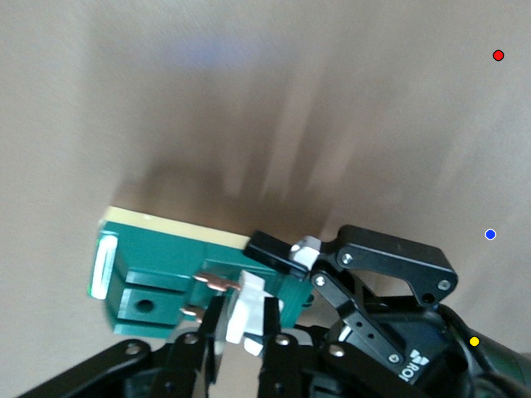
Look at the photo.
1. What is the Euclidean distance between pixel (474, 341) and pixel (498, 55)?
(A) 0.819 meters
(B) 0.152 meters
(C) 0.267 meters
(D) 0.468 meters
B
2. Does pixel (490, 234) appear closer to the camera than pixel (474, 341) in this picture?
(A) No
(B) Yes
A
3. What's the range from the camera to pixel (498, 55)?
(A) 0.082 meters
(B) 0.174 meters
B
